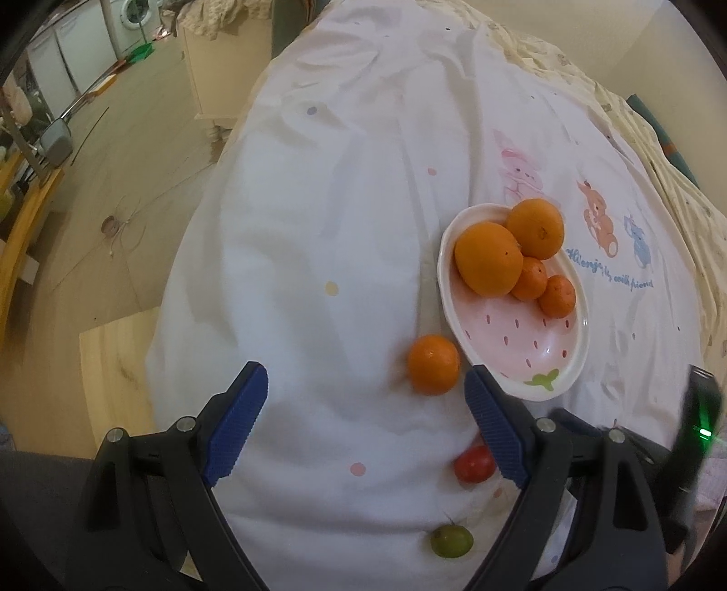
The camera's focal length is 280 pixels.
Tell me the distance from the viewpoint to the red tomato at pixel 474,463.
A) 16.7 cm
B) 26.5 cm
A) 16.7 cm
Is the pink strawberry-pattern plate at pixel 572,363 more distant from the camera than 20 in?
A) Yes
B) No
B) No
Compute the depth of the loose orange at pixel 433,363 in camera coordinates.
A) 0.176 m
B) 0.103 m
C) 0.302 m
A) 0.176 m
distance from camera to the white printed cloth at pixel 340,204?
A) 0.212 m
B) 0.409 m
A) 0.212 m
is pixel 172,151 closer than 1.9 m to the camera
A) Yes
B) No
A) Yes
